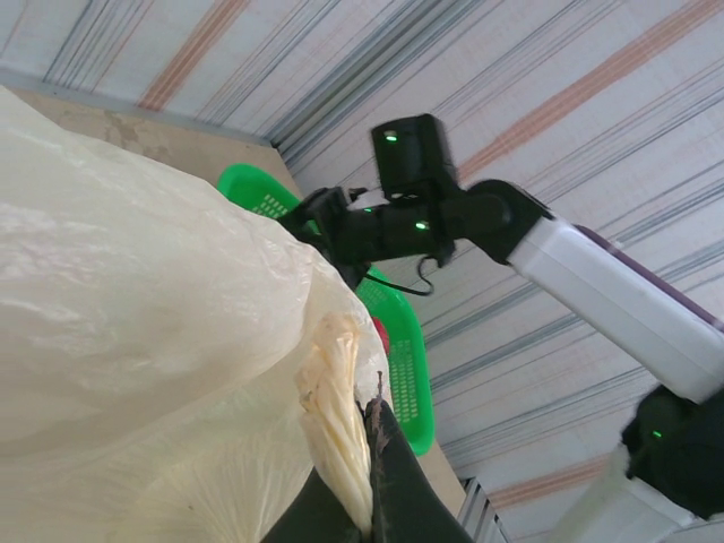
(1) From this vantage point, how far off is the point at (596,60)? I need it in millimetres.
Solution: 648mm.
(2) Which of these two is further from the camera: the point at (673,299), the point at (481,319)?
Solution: The point at (481,319).
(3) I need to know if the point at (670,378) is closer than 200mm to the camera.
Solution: No.
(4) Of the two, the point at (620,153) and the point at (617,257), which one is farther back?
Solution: The point at (620,153).
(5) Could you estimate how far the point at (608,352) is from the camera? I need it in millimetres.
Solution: 678mm.
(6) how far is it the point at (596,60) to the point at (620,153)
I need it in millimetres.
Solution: 142mm.
